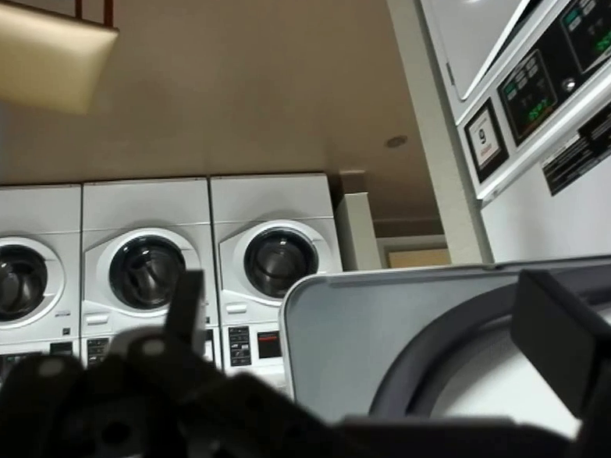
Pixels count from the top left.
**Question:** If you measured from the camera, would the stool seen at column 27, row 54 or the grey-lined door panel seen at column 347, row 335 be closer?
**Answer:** the grey-lined door panel

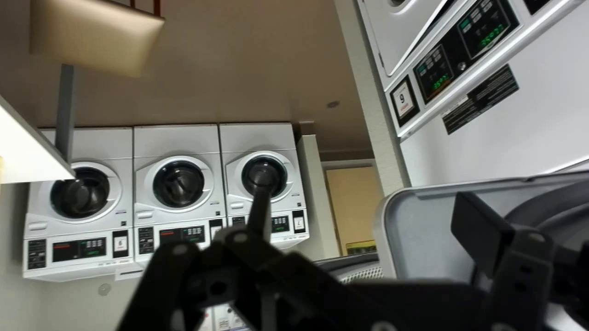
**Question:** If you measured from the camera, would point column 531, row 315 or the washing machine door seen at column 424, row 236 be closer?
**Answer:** point column 531, row 315

